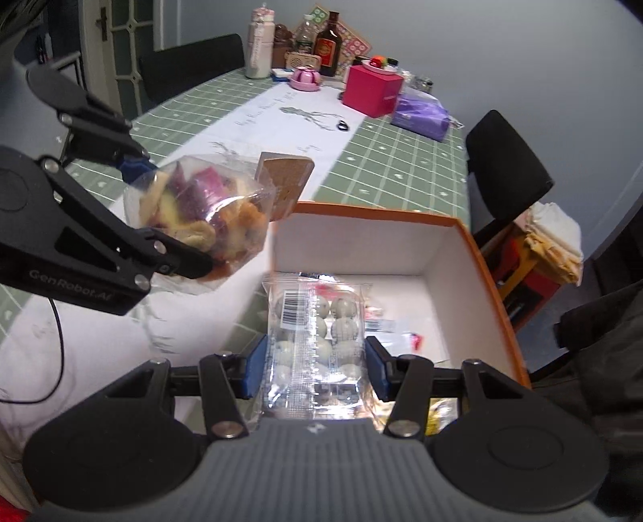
Distance, pixel (553, 320) to pixel (342, 104)?
(A) 97.0 centimeters
(B) 261.8 centimeters
(C) 159.3 centimeters
(D) 430.2 centimeters
C
Distance, pixel (214, 380) to pixel (381, 194)?
(A) 24.0 centimeters
(B) 47.7 centimeters
(C) 12.1 centimeters
B
Distance, pixel (302, 87) to pixel (536, 303)?
(A) 107.5 centimeters
(B) 49.8 centimeters
(C) 23.1 centimeters
A
